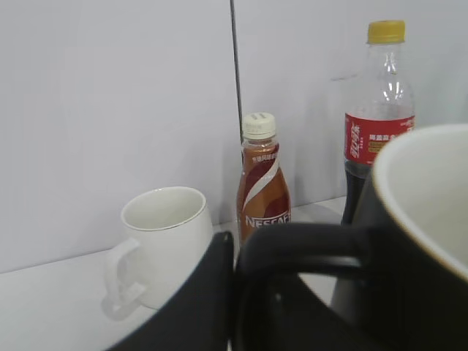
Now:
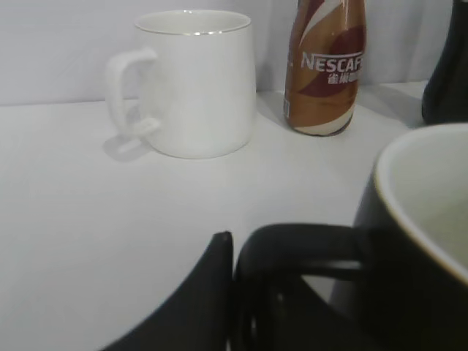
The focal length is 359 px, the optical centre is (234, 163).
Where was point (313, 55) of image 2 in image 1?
[253, 218]
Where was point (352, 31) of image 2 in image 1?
[278, 200]
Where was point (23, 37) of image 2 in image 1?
[29, 217]
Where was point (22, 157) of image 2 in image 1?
[39, 327]
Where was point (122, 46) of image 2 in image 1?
[108, 209]
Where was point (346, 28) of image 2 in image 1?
[274, 199]
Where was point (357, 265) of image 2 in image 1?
on the gripper
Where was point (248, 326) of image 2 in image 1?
on the gripper
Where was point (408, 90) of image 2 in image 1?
[335, 207]
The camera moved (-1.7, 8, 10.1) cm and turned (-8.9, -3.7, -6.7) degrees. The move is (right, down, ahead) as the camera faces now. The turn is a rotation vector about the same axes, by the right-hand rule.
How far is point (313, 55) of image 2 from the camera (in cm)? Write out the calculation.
Same point in image 1: (253, 218)
Lens distortion: small
Without the rotation = (253, 218) rotated by (8.9, 3.7, 6.7) degrees = (273, 165)
Shift in y = 165 - 55 = 110 px
Pixels from centre = 165 - 163 = 2 px
Depth = (focal length × move down - pixels from centre × move ahead) / shift = (359 × 8 - 2 × 10.1) / 110 = (2872 - 20.2) / 110 = 2851.8 / 110 = 25.9 cm
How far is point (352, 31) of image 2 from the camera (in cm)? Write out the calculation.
Same point in image 1: (278, 200)
Lens distortion: small
Without the rotation = (278, 200) rotated by (8.9, 3.7, 6.7) degrees = (300, 151)
Shift in y = 151 - 31 = 120 px
Pixels from centre = 151 - 163 = -12 px
Depth = (focal length × move down - pixels from centre × move ahead) / shift = (359 × 8 - (-12) × 10.1) / 120 = (2872 - (-121.2)) / 120 = 2993.2 / 120 = 24.9 cm
